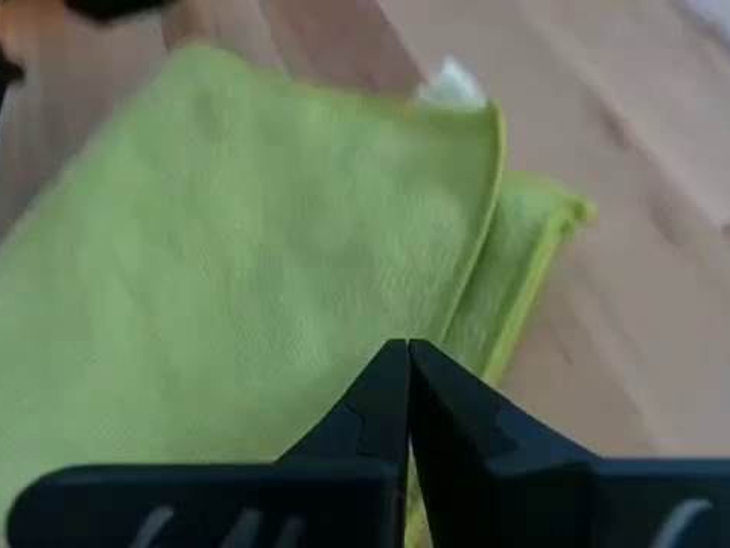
Looking at this photo, is the spot at (379, 73) farther from the camera than the spot at (3, 445)?
A) Yes
B) No
-> A)
In this image, which is closer: the spot at (618, 366) or the spot at (145, 159)?
A) the spot at (145, 159)
B) the spot at (618, 366)
-> B)
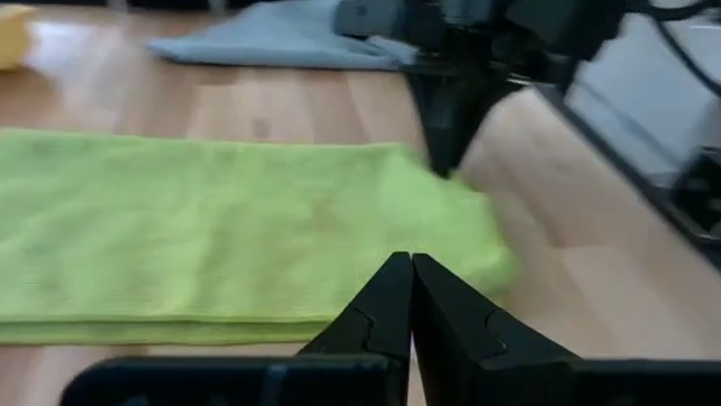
Looking at this photo, is the spot at (432, 195) farther from the camera than the spot at (553, 47)?
A) No
B) Yes
-> B)
In this image, which is closer: the spot at (55, 320) or the spot at (478, 327)?
A) the spot at (55, 320)
B) the spot at (478, 327)
-> B)
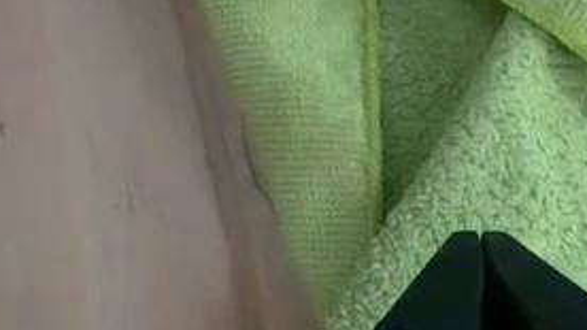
Looking at this photo, is the spot at (9, 73) farther from the camera than the spot at (460, 260)?
A) Yes
B) No
-> A)
In this image, which is closer: the spot at (137, 152) or the spot at (390, 328)?
A) the spot at (390, 328)
B) the spot at (137, 152)
-> A)
